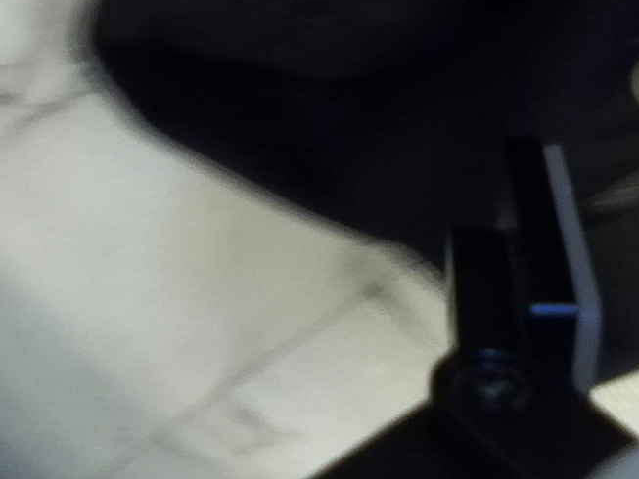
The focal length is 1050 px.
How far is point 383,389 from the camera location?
1.110ft

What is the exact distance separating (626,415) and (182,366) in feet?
0.492

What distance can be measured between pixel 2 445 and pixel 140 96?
9.76 inches

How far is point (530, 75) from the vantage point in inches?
7.99

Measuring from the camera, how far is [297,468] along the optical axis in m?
0.378

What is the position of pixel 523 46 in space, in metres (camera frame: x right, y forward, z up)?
(0.040, 0.204, 0.038)

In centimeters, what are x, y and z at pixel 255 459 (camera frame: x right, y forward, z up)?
(-2.2, 38.3, -7.8)

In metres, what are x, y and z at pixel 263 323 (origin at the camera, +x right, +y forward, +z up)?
(-0.017, 0.341, -0.026)

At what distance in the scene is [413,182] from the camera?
0.742ft

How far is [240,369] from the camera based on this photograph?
35.8 cm

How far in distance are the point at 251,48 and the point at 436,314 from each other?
0.378 ft

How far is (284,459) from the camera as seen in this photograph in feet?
1.238

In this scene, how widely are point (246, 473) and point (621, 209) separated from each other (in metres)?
0.215

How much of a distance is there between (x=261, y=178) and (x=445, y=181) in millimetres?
43

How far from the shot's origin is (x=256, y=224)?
1.039 feet

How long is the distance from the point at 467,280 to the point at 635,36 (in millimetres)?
91

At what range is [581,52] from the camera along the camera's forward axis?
19.5 cm

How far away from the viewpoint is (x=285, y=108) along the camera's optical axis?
0.234 m
